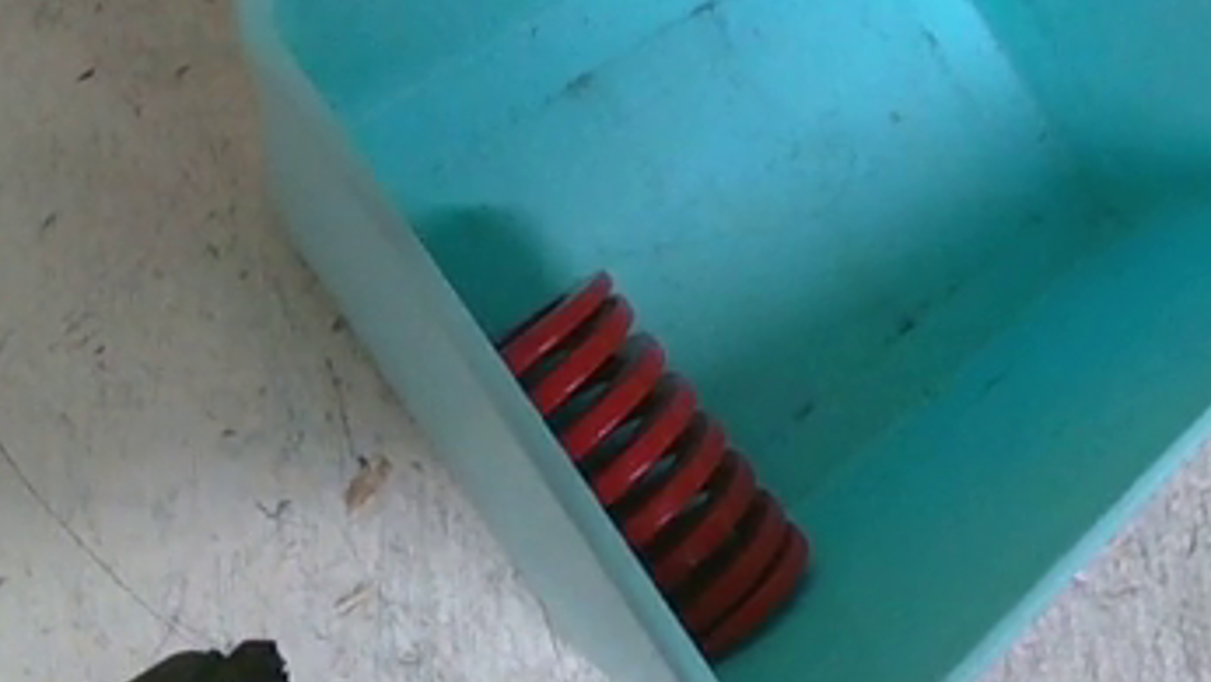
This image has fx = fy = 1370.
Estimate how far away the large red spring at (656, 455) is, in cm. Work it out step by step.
True size ~ 5.2 cm
Opposite edges: (553, 306), (769, 617)
Size in the image = sqrt((769 - 553)**2 + (617 - 306)**2) = 379 px
Depth = focal length * true size / size in the image = 1370 * 5.2 / 379 = 18.8 cm
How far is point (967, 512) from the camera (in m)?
0.191
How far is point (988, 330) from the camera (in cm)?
24.7
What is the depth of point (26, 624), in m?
0.178
